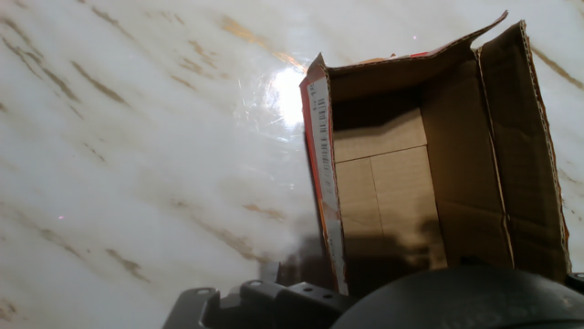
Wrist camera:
Prompt: Determine whether the spot at pixel [136, 124] is positioned at a distance of less than 100 centimeters from the camera. Write 1 for yes and 0 for no.
Response: 1

Prompt: Determine whether the spot at pixel [564, 116] is positioned at a distance of less than 81 centimeters from the camera. Write 1 for yes and 0 for no.
Response: 1

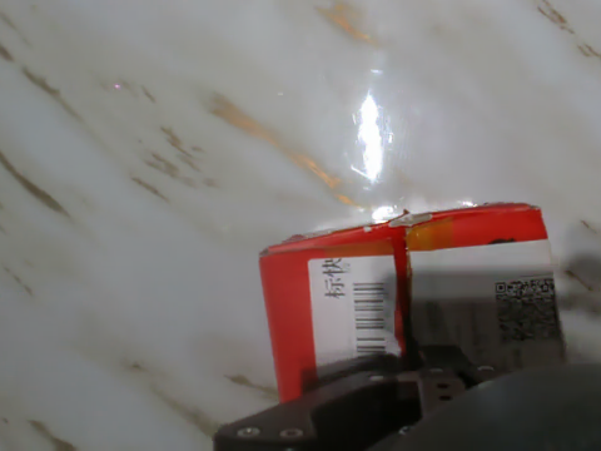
Prompt: Determine whether the spot at pixel [200, 188] is positioned at a distance of less than 24 centimeters from the camera. Write 1 for yes and 0 for no.
Response: 0

Prompt: Determine whether the spot at pixel [584, 160] is positioned at a distance of less than 20 centimeters from the camera. Write 1 for yes and 0 for no.
Response: 0

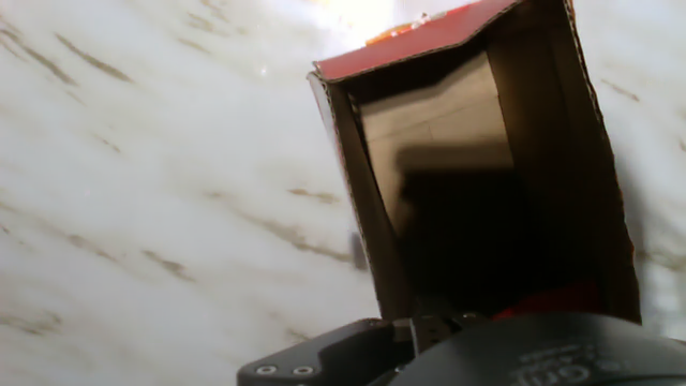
Prompt: Determine whether the spot at pixel [8, 322] is positioned at a distance of less than 25 centimeters from the camera. Write 1 for yes and 0 for no.
Response: 0

Prompt: Determine whether the spot at pixel [518, 117] is positioned at a distance of less than 20 centimeters from the camera. Write 1 for yes and 0 for no.
Response: 0

